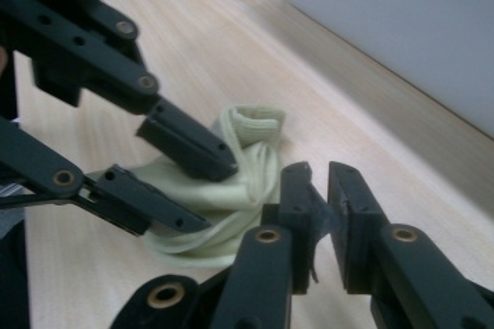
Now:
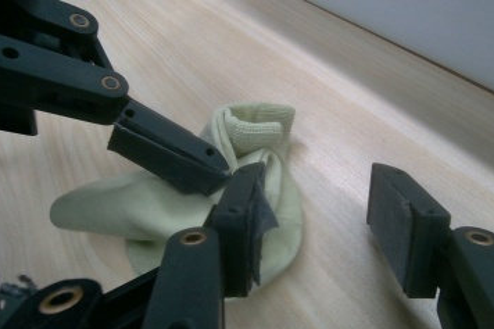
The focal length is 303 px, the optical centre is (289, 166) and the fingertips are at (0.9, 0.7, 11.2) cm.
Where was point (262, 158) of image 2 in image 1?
[262, 149]
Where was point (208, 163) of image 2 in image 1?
[220, 156]
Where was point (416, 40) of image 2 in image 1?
[401, 66]
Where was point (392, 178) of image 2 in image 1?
[342, 176]
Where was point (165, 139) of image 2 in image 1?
[187, 133]
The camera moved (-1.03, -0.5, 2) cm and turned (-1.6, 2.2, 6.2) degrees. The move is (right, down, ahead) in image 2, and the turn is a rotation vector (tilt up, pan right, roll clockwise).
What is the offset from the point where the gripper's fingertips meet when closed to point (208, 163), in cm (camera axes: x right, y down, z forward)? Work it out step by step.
Match in image 1: (220, 156)
Lens distortion: small
With the camera's turn undone = (220, 156) rotated by (1.6, -2.2, -6.2) degrees = (206, 156)
Shift in y = 156 - 163 = -7 px, too small to triangulate
Depth ~ 9.1 cm
Right of the camera = (x - centre x) * depth / focal length = (208 - 289) * 9.1 / 303 = -2.4 cm
Down from the camera = (y - centre y) * depth / focal length = (163 - 166) * 9.1 / 303 = -0.1 cm
Offset = (right, down, depth) - fingertips = (-2.4, -0.1, 9.1) - (0.9, 0.7, 11.2) = (-3.3, -0.8, -2.1) cm
Between the fingers? maybe
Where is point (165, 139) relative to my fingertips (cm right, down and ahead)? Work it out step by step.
Match in image 1: (187, 133)
Lens distortion: small
With the camera's turn undone = (187, 133) rotated by (1.6, -2.2, -6.2) degrees = (170, 136)
Shift in x = 170 - 165 = 5 px, too small to triangulate
Depth ~ 8.8 cm
Right of the camera = (x - centre x) * depth / focal length = (165 - 289) * 8.8 / 303 = -3.6 cm
Down from the camera = (y - centre y) * depth / focal length = (139 - 166) * 8.8 / 303 = -0.8 cm
Offset = (right, down, depth) - fingertips = (-3.6, -0.8, 8.8) - (0.9, 0.7, 11.2) = (-4.5, -1.5, -2.4) cm
Between the fingers? no
